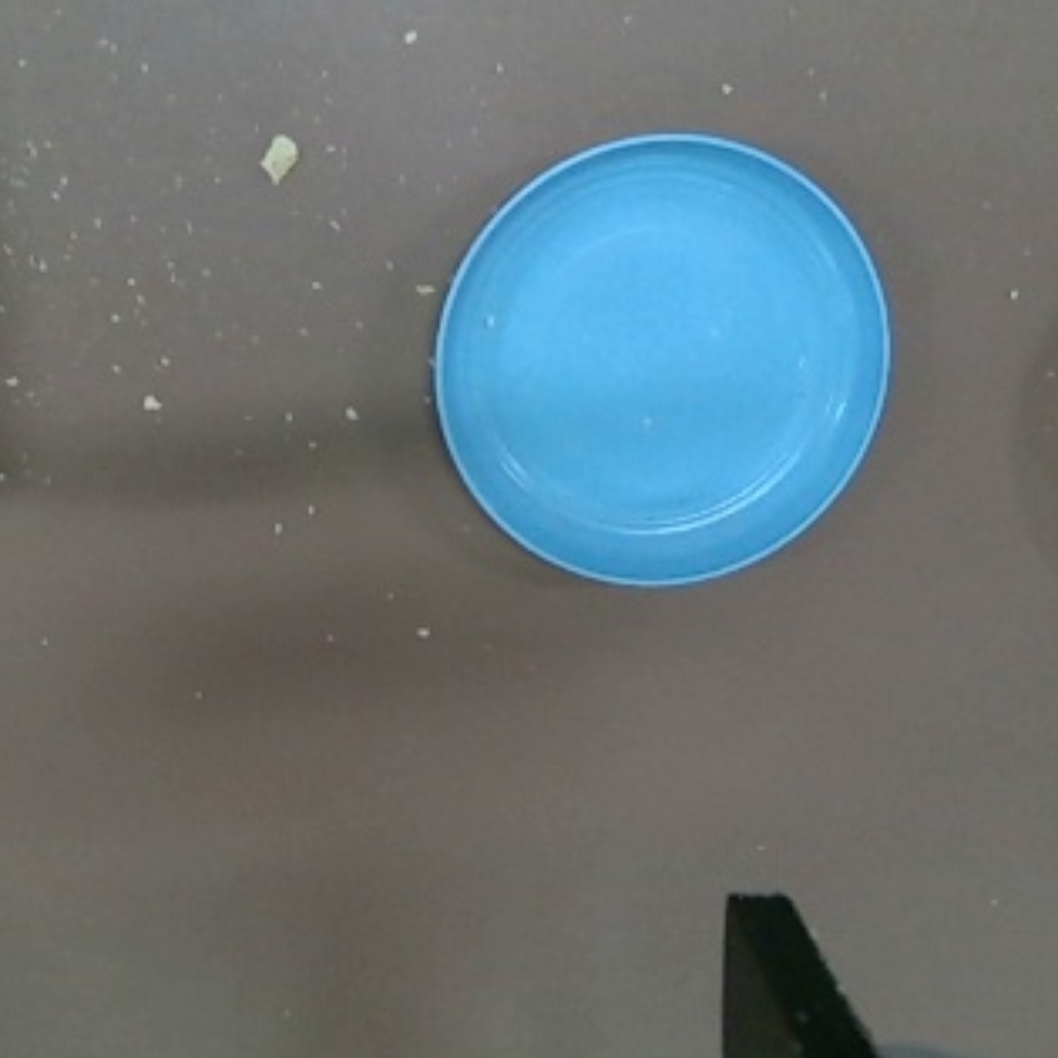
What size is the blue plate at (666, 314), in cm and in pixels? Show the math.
Physical span ≈ 19.9 cm
Opposite edges: (438, 359), (888, 359)
Apparent span = 888 - 438 = 450 px
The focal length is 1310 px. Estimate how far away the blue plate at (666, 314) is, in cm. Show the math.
Depth = focal length · physical span / apparent span = 1310 · 19.9 / 450 = 57.9 cm
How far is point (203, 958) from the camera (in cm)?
64.7
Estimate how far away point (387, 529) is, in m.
0.601
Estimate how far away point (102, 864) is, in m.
0.633
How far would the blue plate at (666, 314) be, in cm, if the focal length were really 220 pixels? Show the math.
Depth = focal length · physical span / apparent span = 220 · 19.9 / 450 = 9.7 cm
